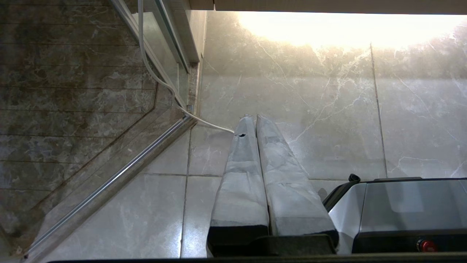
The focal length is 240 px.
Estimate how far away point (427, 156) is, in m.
0.676
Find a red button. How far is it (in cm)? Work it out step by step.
Position in the image: (421, 245)
Opposite edges: (416, 246), (435, 246)
Span in pixels = 435 - 416 = 19 px
True span ≈ 3.1 cm
Depth = focal length × true span / span in pixels = 240 × 3.1 / 19 = 39.2 cm
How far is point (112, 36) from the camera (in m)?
0.758
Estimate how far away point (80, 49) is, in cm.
74.9
